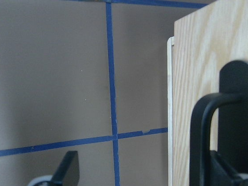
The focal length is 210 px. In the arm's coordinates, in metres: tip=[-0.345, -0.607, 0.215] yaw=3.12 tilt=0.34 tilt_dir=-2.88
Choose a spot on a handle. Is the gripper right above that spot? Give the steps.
Handle: pixel (201, 146)
Where the gripper would land: (95, 114)
Gap right in the image ≈ 0.031 m
Gap up in the image ≈ 0.014 m, after correcting for the viewing angle (in raw pixels, the point is below the landing spot)
Image right, in the arm's axes = (cos(yaw), sin(yaw)) = (cos(3.12), sin(3.12)) = (-1.000, 0.022)
Image up, in the arm's axes = (-sin(yaw), cos(yaw)) = (-0.022, -1.000)
Move = gap right × image right + gap up × image up = 0.031 × (-1.000, 0.022) + 0.014 × (-0.022, -1.000) = (-0.031, -0.013) m
Target = tip + move = (-0.345, -0.607) + (-0.031, -0.013) = (-0.376, -0.620) m
Distance to move = √((-0.031)² + (-0.013)²) = 0.034 m
Lined up (within 0.02 m)? 0.034 ≥ 0.02, so no
